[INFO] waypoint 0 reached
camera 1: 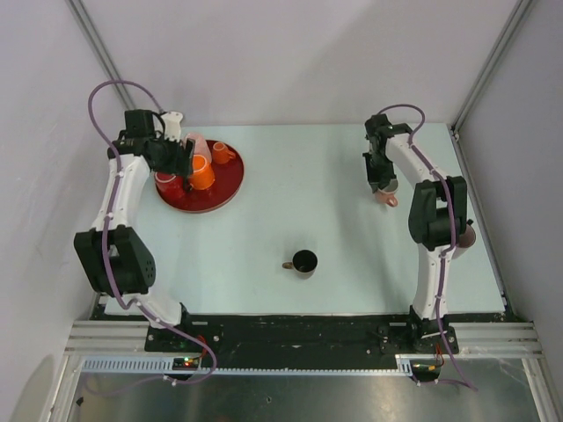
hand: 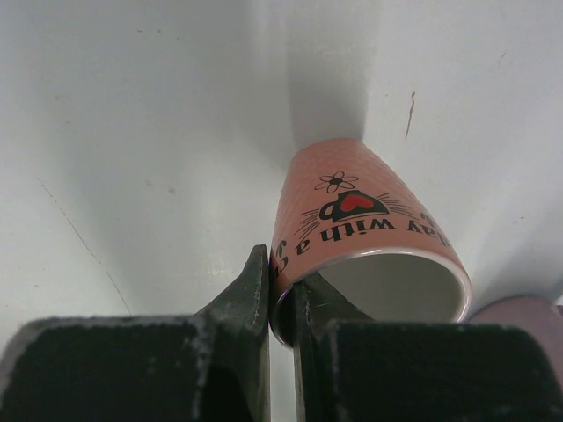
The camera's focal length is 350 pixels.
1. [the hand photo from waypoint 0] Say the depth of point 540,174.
21.6cm
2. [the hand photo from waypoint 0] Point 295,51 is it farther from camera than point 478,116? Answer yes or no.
No
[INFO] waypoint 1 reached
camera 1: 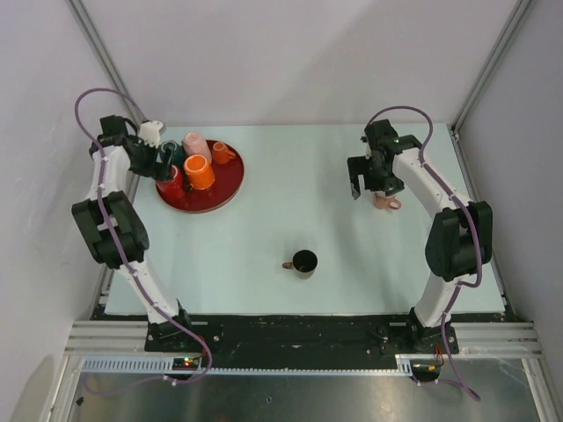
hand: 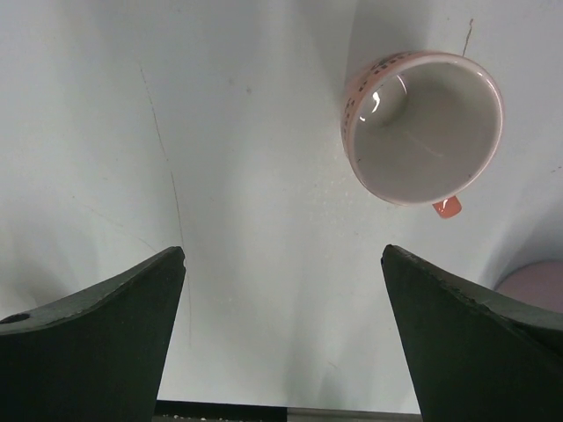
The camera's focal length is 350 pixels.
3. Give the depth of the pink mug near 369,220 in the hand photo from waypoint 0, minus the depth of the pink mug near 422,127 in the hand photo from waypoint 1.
-8.9cm
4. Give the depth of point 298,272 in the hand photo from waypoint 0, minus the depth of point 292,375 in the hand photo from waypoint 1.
-26.7cm
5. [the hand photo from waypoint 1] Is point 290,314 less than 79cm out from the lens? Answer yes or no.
Yes
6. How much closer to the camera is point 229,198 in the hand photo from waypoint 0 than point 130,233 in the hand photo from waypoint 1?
7.7cm
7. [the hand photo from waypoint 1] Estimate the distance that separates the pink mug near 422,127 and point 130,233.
23.5cm
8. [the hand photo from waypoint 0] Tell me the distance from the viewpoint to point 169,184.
19.9cm
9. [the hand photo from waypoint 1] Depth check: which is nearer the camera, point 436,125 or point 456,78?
Point 456,78
